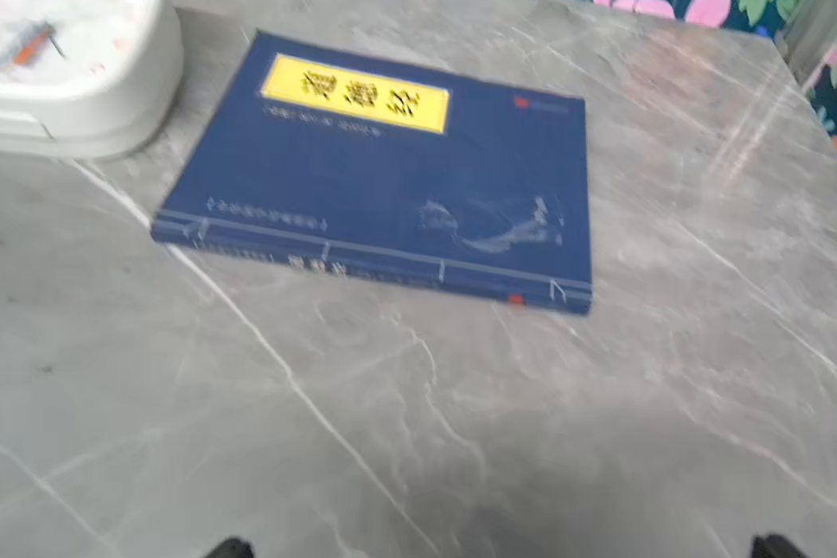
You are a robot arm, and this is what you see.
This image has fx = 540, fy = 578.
Query: is the blue book left or right of the white square clock in this picture?
Result: Right
Query: width of the blue book less than 20 in? (Y/N)
Result: Y
